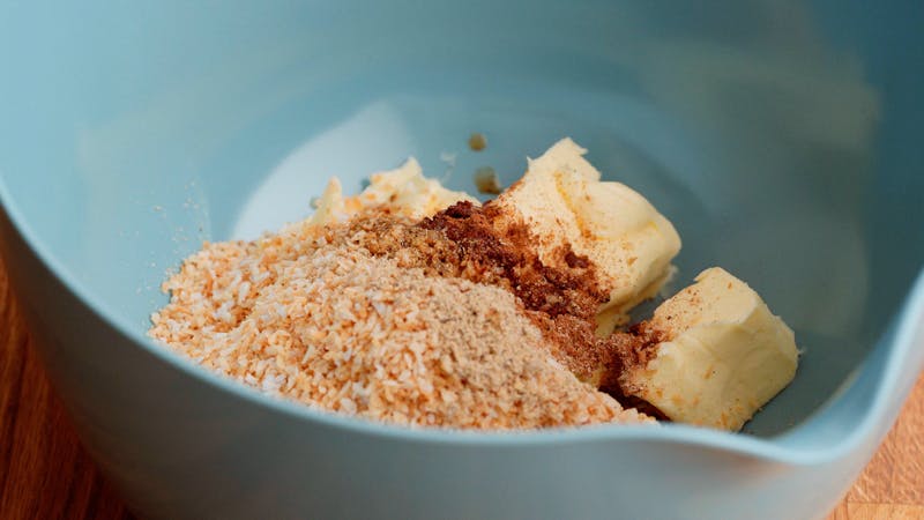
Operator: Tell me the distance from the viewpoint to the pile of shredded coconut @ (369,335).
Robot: about 0.368 metres
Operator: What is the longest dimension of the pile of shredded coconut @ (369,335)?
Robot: about 0.110 metres
